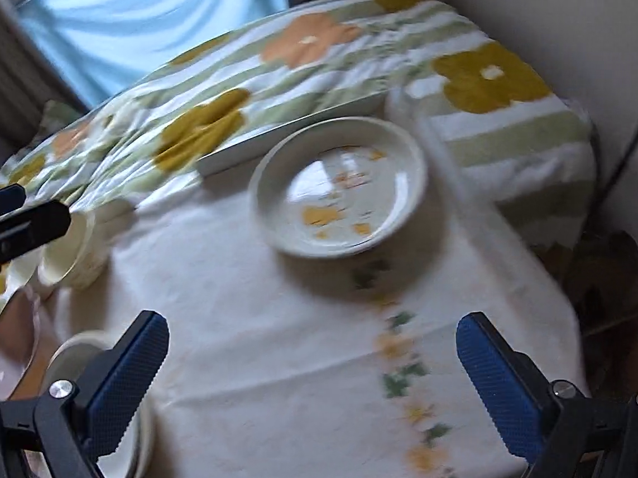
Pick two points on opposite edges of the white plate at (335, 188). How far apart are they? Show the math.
True size ≈ 16.6 cm
Edge pixels: (256, 219), (423, 155)
Size in pixels = √((423 - 256)² + (219 - 155)²) = 179 px
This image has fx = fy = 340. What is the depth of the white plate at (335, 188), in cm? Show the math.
Depth = focal length · true size / size in pixels = 340 · 16.6 / 179 = 31.5 cm
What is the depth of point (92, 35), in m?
1.128
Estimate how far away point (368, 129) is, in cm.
34.9
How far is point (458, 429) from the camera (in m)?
0.189
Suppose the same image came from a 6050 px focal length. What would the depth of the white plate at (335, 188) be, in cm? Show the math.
Depth = focal length · true size / size in pixels = 6050 · 16.6 / 179 = 561.1 cm
